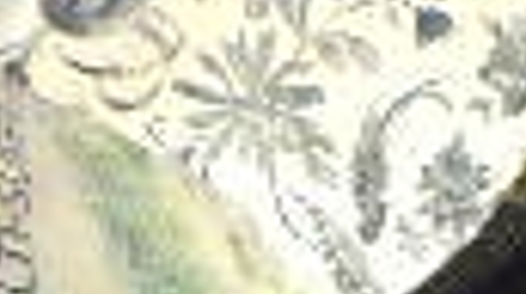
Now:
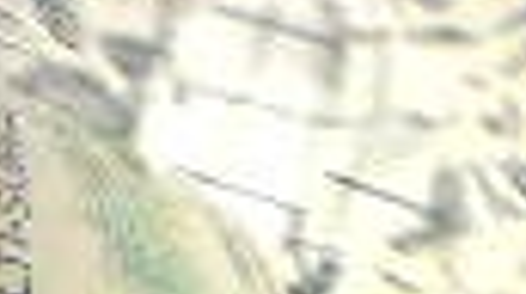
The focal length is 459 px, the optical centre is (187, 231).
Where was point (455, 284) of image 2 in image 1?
[170, 48]
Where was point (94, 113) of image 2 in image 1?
out of view
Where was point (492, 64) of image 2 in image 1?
out of view
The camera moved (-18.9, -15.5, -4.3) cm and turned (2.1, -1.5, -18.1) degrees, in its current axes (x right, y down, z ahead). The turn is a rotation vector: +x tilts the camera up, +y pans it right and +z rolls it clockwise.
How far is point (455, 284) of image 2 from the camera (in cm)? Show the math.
In image 1: (170, 48)
Lens distortion: too large to triangulate
Estimated depth ≈ 34.9 cm
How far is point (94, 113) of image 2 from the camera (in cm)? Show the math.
In image 1: out of view, so can't triangulate
Estimated depth ≈ 33.4 cm
